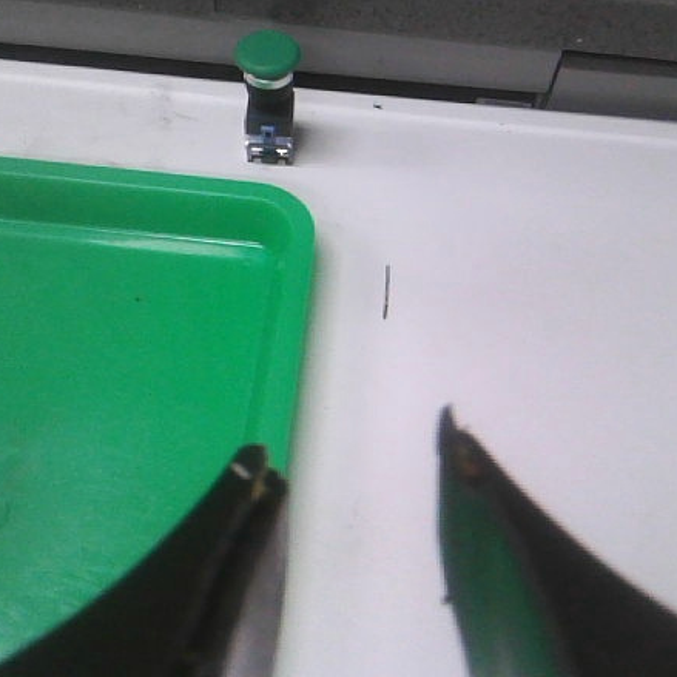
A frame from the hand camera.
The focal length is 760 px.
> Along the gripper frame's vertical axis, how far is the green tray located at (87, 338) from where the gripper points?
0.095 m down.
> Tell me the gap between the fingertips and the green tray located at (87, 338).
0.317 m.
